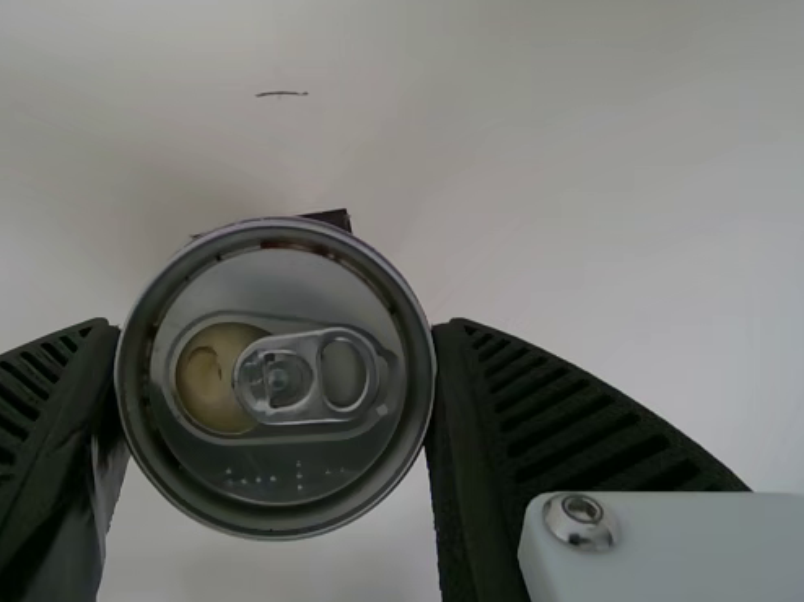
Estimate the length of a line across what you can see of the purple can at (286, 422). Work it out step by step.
True size ≈ 5.6 cm
Edge pixels: (244, 221), (310, 536)
Size in pixels = sqrt((310 - 244)^2 + (536 - 221)^2) = 322 px
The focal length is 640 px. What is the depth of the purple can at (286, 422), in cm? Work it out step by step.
Distance from the camera = focal length * true size / size in pixels = 640 * 5.6 / 322 = 11.1 cm
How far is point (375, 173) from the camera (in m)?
0.29
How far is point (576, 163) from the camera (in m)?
0.29
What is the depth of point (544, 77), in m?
0.29
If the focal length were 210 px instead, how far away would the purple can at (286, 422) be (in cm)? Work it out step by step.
Distance from the camera = focal length * true size / size in pixels = 210 * 5.6 / 322 = 3.7 cm
